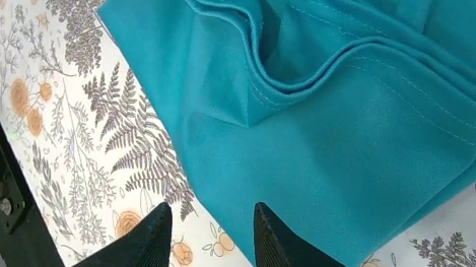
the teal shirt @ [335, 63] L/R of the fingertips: right
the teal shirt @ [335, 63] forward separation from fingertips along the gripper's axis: 5.7 centimeters
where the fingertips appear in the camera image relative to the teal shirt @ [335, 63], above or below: below
